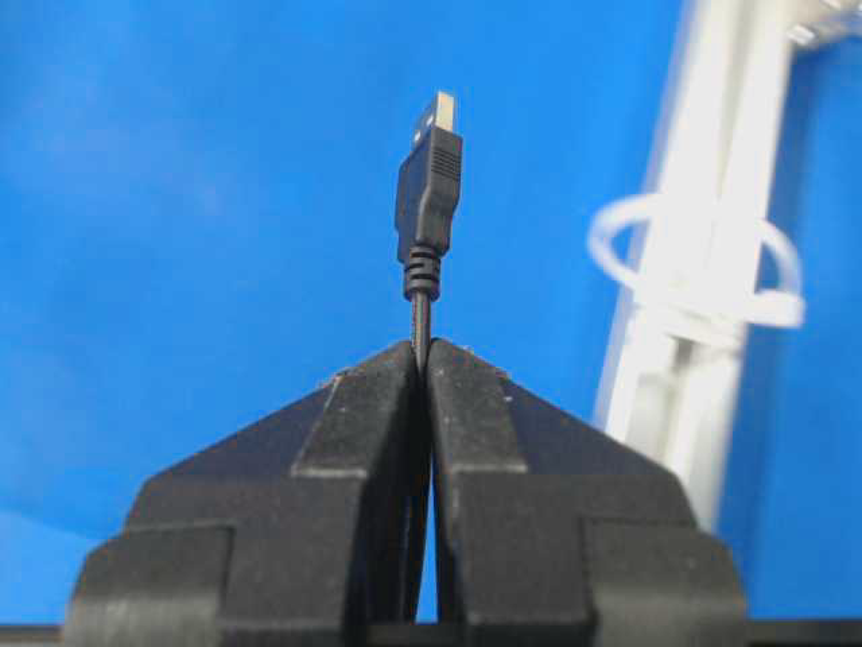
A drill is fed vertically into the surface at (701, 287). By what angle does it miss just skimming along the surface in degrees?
64 degrees
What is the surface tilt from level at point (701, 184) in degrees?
18 degrees
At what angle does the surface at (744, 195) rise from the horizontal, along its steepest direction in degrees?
27 degrees
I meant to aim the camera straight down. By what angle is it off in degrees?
25 degrees
